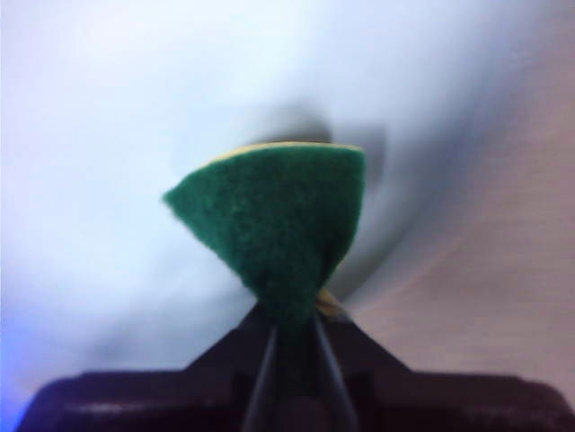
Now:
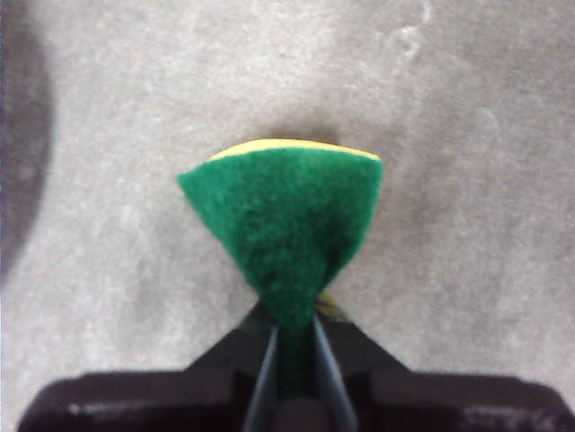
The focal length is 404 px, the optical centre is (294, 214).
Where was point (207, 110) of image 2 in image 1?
[402, 51]
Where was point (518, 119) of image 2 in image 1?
[555, 116]
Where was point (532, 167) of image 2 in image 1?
[556, 143]
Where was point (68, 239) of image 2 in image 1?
[301, 96]
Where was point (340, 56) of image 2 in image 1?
[479, 49]
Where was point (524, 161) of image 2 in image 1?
[553, 139]
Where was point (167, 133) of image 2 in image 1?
[376, 56]
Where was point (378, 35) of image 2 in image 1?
[500, 47]
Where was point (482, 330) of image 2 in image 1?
[512, 221]
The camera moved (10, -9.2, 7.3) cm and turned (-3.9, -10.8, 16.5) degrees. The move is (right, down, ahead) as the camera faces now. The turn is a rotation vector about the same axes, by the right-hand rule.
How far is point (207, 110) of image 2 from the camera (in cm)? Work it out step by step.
Match in image 1: (402, 51)
Lens distortion: small
Corrected for the turn = (402, 51) rotated by (3.9, 10.8, -16.5) degrees = (431, -31)
Shift in x = 431 - 207 = 224 px
Pixels from centre = 431 - 294 = 137 px
Depth = (focal length × move right - pixels from centre × move ahead) / shift = (404 × 10 - 137 × 7.3) / 224 = (4040 - 1000.1) / 224 = 3039.9 / 224 = 13.6 cm
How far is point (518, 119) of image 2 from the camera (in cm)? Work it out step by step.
Match in image 1: (555, 116)
Lens distortion: small
Corrected for the turn = (555, 116) rotated by (3.9, 10.8, -16.5) degrees = (635, -27)
Shift in y = -27 - 119 = -146 px
Pixels from centre = -27 - 214 = -241 px
Depth = (focal length × move down - pixels from centre × move ahead) / shift = (404 × (-9.2) - (-241) × 7.3) / (-146) = (-3716.8 - (-1759.3)) / (-146) = -1957.5 / (-146) = 13.4 cm
